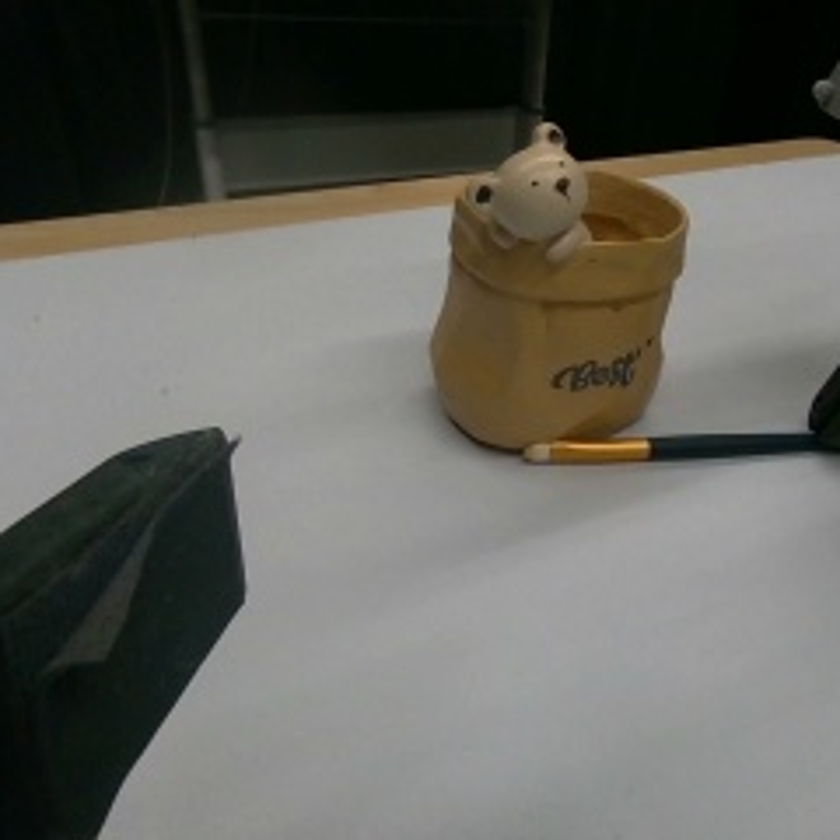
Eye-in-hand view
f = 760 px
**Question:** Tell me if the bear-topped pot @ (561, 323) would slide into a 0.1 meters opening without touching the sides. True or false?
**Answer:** True

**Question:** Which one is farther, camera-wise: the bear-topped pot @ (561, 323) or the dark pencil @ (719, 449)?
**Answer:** That would be the dark pencil.

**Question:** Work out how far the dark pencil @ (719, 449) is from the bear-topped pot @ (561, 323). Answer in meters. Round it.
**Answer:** roughly 0.08 meters

